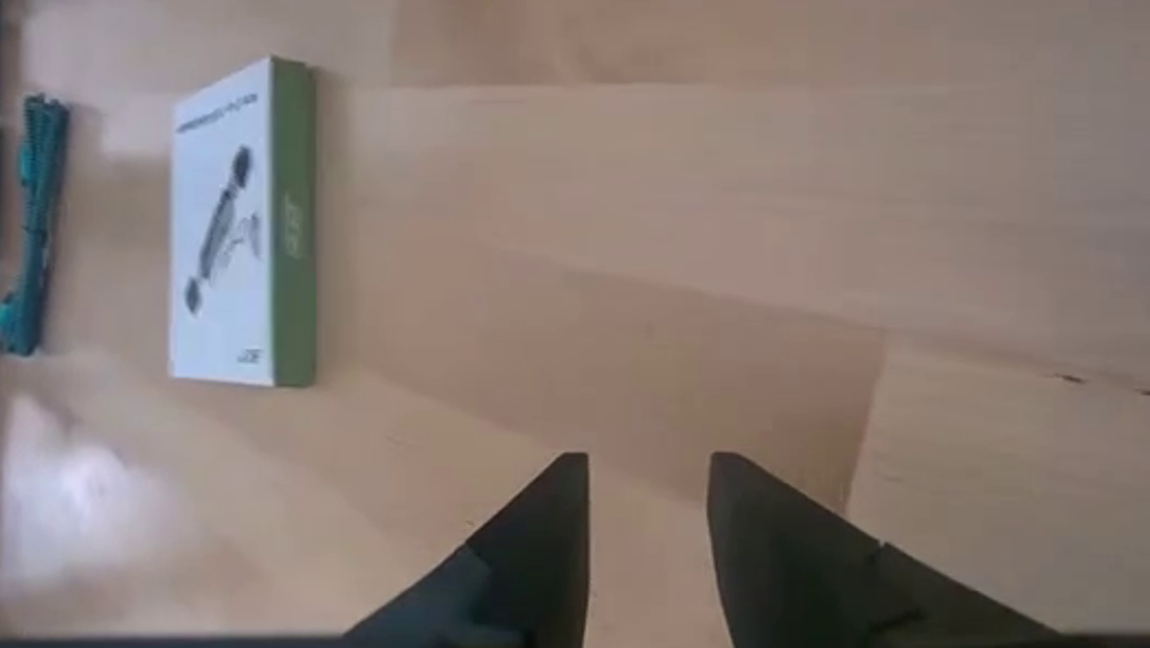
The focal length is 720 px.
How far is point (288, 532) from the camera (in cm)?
27.4
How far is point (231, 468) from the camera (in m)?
0.303
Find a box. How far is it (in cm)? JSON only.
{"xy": [242, 124], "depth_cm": 25.9}
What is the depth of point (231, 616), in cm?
30.5
